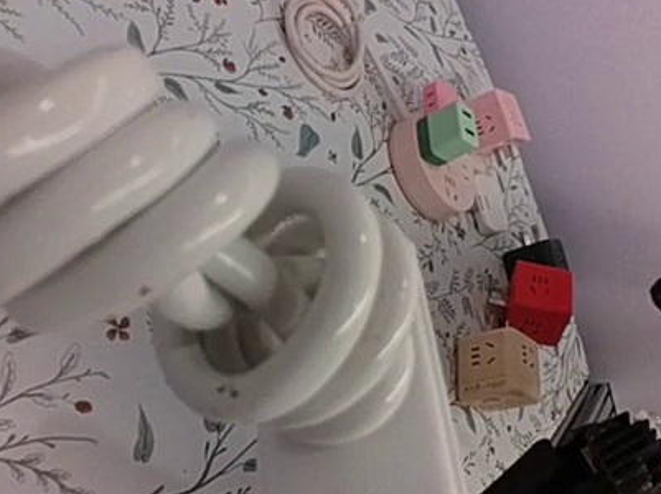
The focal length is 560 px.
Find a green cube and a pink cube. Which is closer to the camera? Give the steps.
Green cube: pixel (449, 135), depth: about 44.5 cm
Pink cube: pixel (500, 119), depth: about 58.9 cm
Comparison: 44.5 < 58.9
Closer: green cube
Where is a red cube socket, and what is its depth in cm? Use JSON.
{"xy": [539, 307], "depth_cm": 50.8}
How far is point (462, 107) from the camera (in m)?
0.449
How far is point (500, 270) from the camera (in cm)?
59.7
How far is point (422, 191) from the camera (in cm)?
47.2
